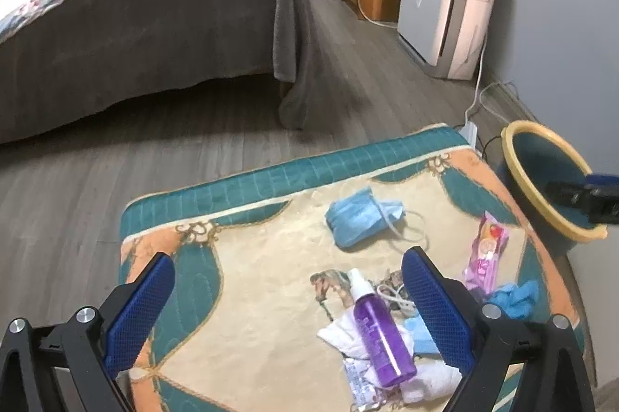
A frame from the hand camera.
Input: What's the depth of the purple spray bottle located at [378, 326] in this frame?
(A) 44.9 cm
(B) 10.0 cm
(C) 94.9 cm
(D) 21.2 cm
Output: D
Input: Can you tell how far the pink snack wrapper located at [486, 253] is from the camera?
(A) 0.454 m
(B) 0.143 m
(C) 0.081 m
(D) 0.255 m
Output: D
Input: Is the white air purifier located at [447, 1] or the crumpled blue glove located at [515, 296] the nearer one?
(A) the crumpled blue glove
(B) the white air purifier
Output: A
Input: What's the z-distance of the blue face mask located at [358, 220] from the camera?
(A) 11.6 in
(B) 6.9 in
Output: A
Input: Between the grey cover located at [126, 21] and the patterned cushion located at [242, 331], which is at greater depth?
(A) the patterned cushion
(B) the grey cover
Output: B
